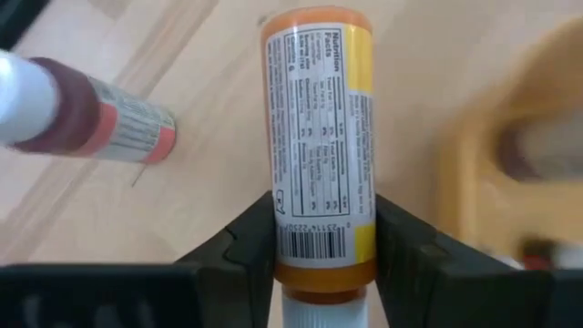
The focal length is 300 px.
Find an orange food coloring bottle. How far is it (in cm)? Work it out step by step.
Location: (319, 137)
Edge pixels: (271, 168), (372, 166)
Span in pixels = √((372 - 271)² + (168 - 166)²) = 101 px
Physical span ≈ 2.9 cm
Depth = focal length · physical span / span in pixels = 300 · 2.9 / 101 = 8.6 cm
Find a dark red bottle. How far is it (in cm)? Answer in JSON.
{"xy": [86, 113], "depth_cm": 10.9}
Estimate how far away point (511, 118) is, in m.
0.165
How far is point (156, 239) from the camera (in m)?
0.176
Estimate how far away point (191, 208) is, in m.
0.176
